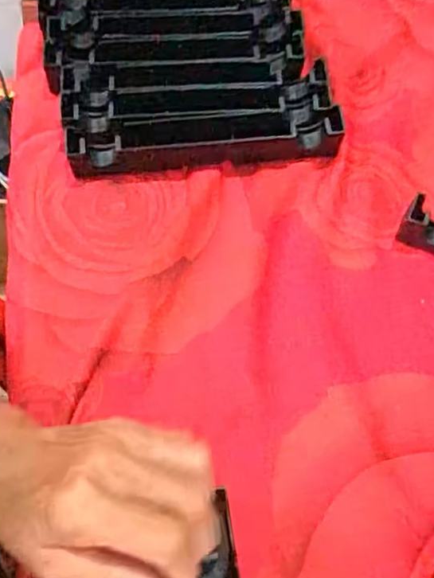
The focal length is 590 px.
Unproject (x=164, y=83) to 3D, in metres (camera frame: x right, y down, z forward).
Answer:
(-0.039, -0.150, 0.451)

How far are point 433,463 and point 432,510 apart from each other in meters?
0.028

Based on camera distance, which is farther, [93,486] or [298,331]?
[298,331]

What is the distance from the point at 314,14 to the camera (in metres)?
0.509

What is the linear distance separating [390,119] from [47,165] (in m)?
0.262

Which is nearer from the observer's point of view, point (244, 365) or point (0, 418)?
point (0, 418)

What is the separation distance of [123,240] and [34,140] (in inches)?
4.28

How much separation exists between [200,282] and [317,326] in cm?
8.3

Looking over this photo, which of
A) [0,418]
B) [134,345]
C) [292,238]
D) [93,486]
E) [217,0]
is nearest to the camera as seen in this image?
[93,486]

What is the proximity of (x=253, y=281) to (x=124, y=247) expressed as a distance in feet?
0.305

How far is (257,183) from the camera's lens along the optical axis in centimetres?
43.9

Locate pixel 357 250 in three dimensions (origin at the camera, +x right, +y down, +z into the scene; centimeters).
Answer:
(9.9, -2.6, 42.4)

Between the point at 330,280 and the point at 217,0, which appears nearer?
the point at 330,280

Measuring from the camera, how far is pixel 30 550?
246mm

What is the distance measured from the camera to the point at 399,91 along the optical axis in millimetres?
482

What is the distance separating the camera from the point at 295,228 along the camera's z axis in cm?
42.4

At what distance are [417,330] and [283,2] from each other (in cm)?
28.8

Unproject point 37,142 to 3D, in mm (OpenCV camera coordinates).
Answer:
(-135, -108, 449)

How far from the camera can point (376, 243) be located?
1.401 feet

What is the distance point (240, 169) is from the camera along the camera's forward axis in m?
0.447

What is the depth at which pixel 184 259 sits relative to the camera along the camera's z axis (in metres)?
0.405

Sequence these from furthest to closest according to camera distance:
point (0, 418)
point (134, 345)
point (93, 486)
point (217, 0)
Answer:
point (217, 0), point (134, 345), point (0, 418), point (93, 486)

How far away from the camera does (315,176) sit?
0.444 metres
